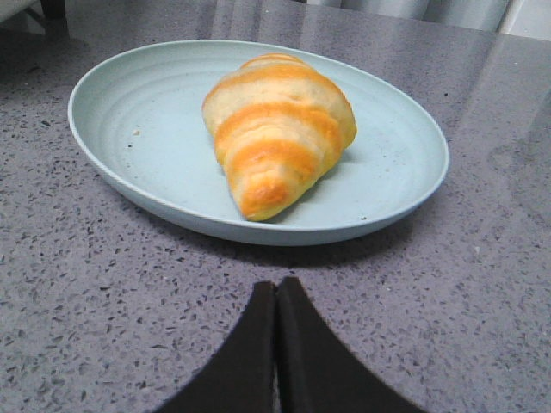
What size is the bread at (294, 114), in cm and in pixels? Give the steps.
Real size: about 7.6 cm
Edges: (221, 164), (338, 86)
Size in pixels = sqrt((338 - 221)^2 + (164 - 86)^2) = 141 px
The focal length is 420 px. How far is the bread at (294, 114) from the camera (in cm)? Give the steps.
Depth = focal length * real size / size in pixels = 420 * 7.6 / 141 = 22.6 cm
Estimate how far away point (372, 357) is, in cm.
15.8
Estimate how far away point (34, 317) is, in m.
0.149
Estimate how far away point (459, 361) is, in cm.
16.2
